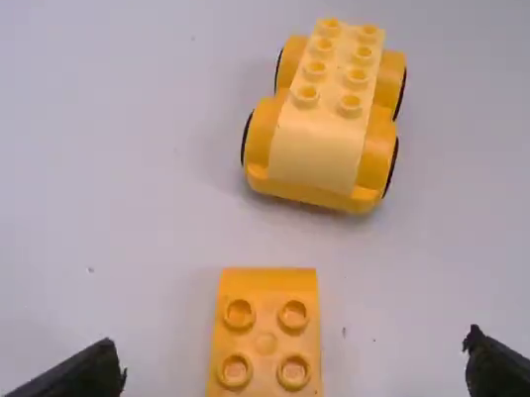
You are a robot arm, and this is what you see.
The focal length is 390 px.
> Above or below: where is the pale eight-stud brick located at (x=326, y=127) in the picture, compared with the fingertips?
Above.
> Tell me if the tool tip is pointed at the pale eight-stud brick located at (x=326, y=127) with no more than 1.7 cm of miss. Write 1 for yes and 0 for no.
0
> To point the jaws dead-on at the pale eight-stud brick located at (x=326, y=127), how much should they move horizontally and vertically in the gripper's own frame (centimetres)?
Right by 1.2 cm / up by 4.1 cm.
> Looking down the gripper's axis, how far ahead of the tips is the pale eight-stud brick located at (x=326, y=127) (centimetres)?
7.1 cm.
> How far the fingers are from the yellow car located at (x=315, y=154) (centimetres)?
7.3 cm.
